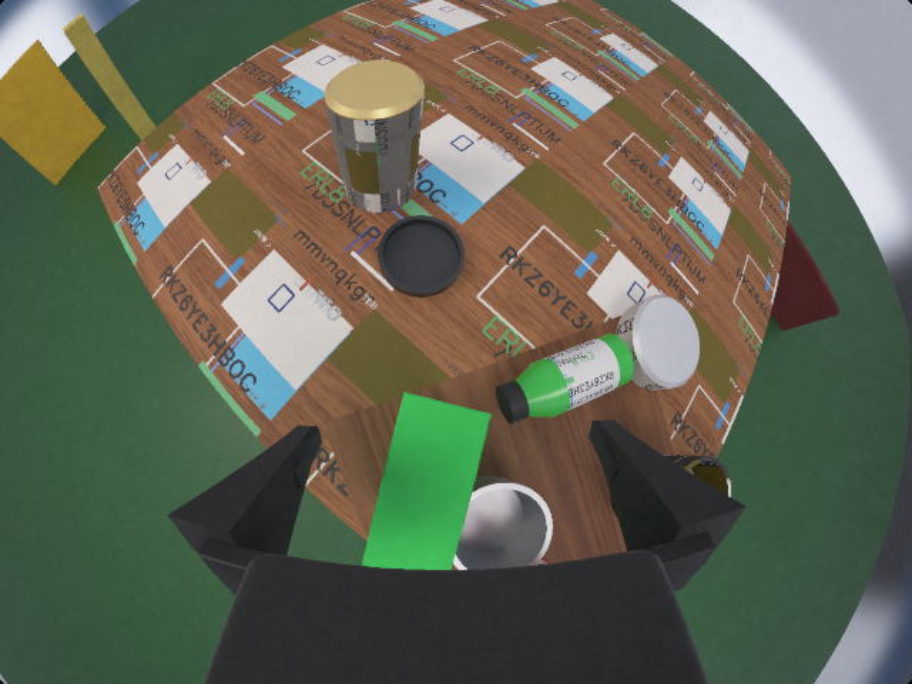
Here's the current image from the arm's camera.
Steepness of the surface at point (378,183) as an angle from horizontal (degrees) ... 90
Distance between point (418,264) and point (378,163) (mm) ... 92
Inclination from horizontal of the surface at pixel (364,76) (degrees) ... 0
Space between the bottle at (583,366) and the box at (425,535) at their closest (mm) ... 33
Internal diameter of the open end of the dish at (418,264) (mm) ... 63
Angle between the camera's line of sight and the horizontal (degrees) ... 76
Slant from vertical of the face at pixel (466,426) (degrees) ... 90
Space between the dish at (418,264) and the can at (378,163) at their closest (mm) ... 15
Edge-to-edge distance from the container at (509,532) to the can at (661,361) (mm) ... 137
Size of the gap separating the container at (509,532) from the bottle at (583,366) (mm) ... 40
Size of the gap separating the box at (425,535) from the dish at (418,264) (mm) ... 82
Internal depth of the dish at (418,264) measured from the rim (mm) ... 8
